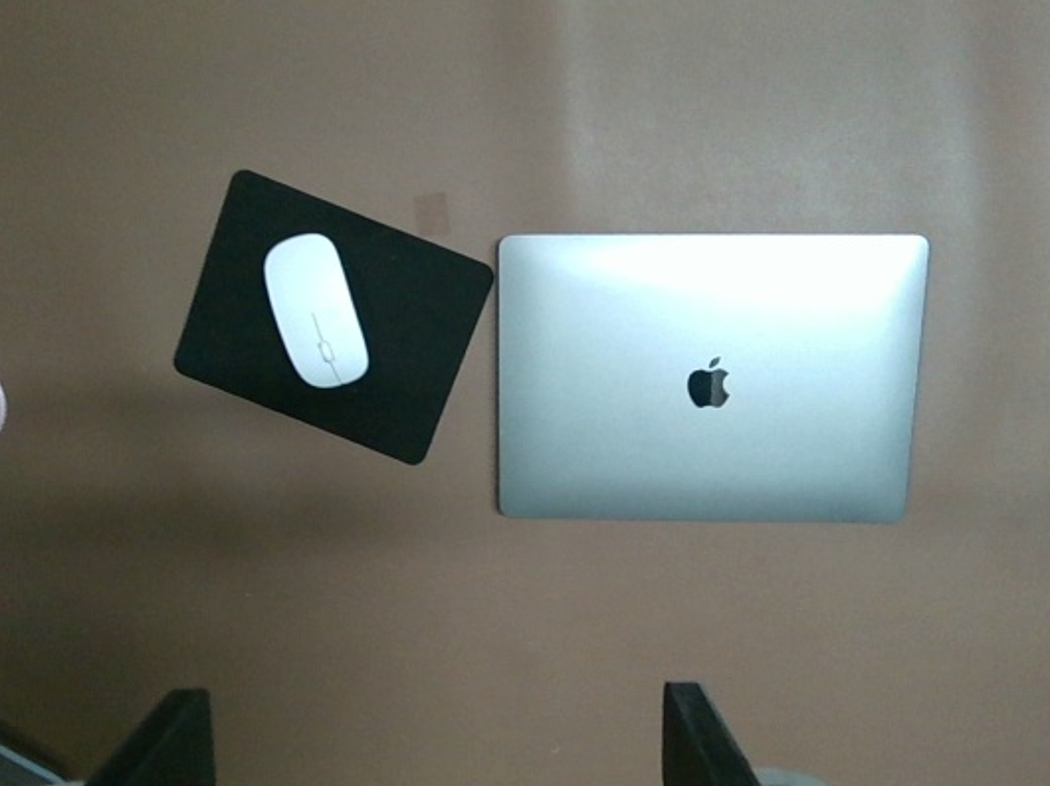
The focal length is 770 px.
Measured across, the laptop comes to 21 centimetres.
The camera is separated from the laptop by 56 centimetres.
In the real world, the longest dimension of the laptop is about 30 centimetres.
